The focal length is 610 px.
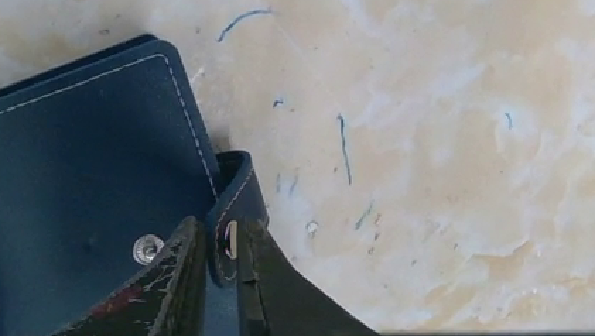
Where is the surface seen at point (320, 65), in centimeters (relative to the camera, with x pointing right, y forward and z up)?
(0.7, 19.3, 3.2)

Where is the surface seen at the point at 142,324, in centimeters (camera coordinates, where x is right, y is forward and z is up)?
(-2.1, 8.2, -2.1)

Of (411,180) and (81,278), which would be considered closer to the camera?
(81,278)

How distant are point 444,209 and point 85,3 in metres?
0.143

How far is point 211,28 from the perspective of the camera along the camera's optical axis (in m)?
0.176

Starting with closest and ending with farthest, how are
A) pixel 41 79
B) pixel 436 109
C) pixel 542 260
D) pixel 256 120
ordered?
1. pixel 41 79
2. pixel 256 120
3. pixel 436 109
4. pixel 542 260

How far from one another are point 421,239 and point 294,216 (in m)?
0.053

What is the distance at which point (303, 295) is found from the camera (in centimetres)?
9.6

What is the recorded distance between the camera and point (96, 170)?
153 millimetres

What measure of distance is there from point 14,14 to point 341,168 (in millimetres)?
111

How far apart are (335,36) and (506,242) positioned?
0.111m

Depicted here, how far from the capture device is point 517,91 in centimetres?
22.8

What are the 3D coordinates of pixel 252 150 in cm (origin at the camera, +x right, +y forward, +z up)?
(-1.5, 19.2, 0.6)

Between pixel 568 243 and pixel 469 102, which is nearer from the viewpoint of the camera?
pixel 469 102

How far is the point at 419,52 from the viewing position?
0.678 feet

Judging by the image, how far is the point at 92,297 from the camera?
0.533ft

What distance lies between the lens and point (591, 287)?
271 millimetres

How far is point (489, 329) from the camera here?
0.255 m

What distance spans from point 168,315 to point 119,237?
3.11 inches

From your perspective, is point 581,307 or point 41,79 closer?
point 41,79

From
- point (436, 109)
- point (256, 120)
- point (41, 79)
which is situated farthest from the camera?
point (436, 109)

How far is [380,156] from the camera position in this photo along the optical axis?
0.694 ft
